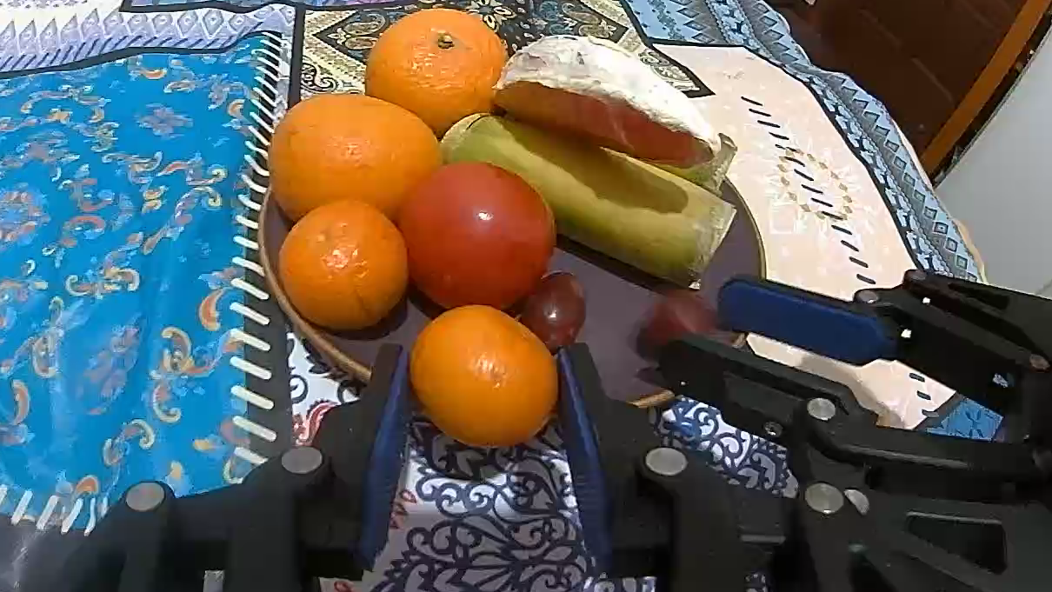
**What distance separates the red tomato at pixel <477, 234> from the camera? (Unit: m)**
I'd estimate 0.152 m.

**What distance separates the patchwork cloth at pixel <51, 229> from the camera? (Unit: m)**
I'd estimate 0.164 m.

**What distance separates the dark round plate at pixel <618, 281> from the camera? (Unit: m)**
I'd estimate 0.193 m.

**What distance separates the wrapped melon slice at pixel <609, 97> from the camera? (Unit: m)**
I'd estimate 0.154 m.

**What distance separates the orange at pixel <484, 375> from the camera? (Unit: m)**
I'd estimate 0.106 m.

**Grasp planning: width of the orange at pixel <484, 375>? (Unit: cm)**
Roughly 3.4 cm.

